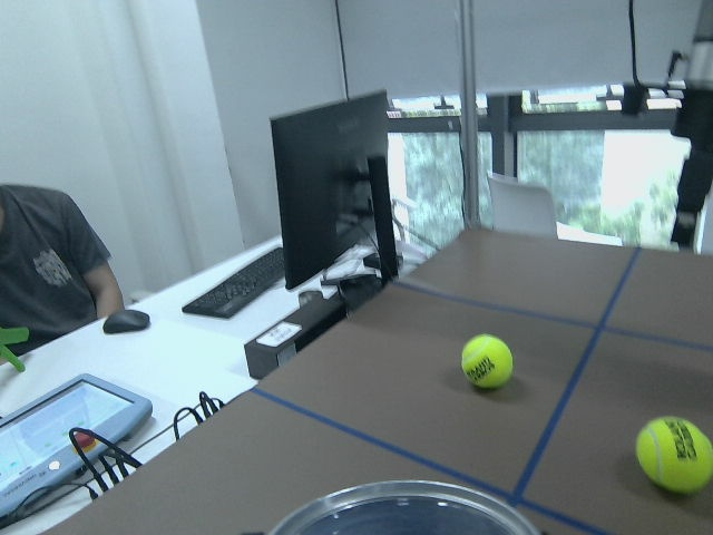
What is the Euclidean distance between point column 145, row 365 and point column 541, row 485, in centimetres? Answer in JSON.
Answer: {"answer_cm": 79}
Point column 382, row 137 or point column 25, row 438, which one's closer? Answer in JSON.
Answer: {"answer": "point column 25, row 438"}
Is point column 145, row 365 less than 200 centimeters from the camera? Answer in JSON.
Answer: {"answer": true}
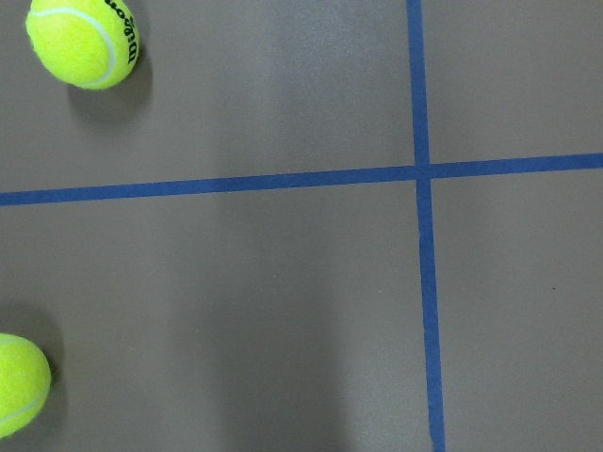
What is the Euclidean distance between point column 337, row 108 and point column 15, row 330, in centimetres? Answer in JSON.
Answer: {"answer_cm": 30}
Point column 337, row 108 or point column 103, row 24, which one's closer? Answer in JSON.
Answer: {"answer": "point column 103, row 24"}
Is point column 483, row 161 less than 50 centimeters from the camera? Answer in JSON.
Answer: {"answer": true}
